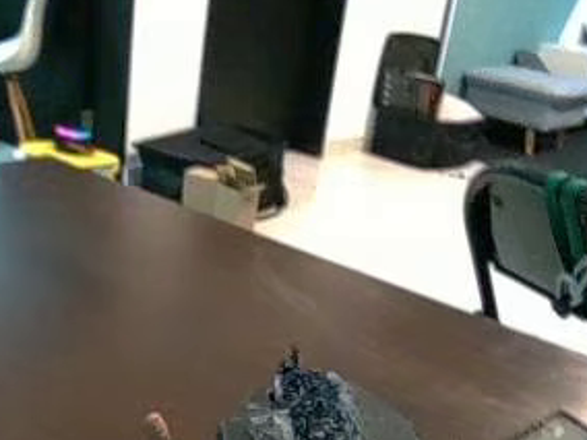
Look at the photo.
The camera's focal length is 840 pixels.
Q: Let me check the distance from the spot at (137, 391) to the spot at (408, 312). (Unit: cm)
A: 21cm or so.
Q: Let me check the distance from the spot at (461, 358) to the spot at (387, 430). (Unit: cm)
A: 43cm or so.
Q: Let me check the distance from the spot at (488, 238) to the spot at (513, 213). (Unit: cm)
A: 8cm or so.
